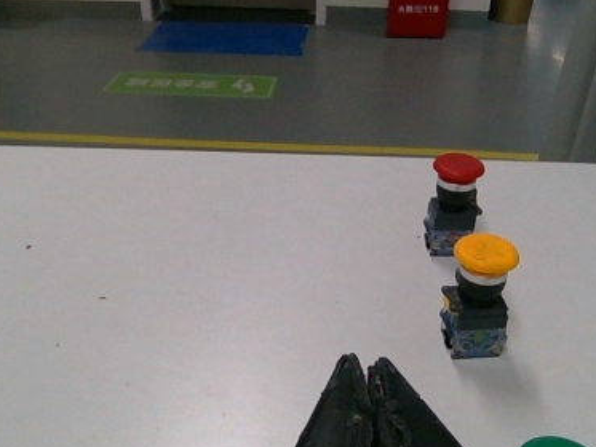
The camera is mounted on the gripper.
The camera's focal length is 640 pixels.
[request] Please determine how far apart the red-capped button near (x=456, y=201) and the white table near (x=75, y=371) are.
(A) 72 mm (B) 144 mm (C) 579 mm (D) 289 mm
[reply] D
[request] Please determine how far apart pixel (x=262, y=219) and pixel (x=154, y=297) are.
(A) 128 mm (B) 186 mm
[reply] A
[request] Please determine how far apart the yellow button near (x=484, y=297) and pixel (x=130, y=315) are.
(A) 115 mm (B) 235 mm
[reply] B
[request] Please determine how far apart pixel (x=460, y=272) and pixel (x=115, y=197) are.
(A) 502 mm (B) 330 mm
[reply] B
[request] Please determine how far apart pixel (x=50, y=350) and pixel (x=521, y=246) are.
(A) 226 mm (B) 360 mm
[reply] B
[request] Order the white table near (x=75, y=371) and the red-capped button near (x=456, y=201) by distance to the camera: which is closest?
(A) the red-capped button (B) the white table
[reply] B
